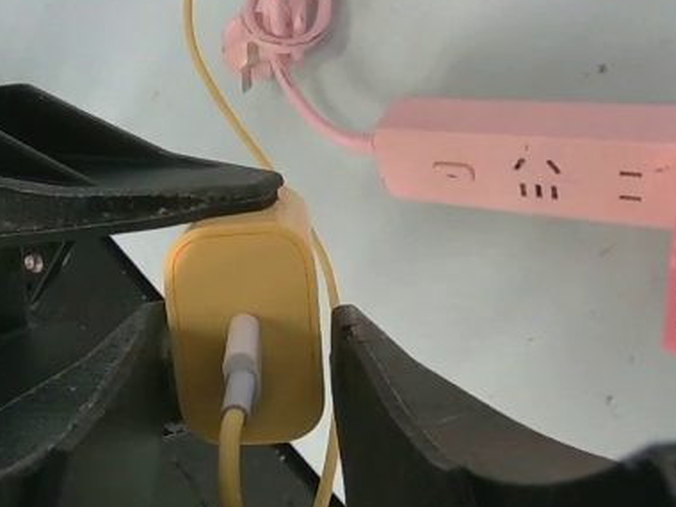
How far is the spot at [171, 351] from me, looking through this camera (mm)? Roughly 135 millimeters
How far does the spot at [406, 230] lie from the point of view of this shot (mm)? Roughly 362 millimeters
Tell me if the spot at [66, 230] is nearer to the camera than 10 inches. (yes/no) Yes
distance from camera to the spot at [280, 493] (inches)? Roughly 15.5 inches
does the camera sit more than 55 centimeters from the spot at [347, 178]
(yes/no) No
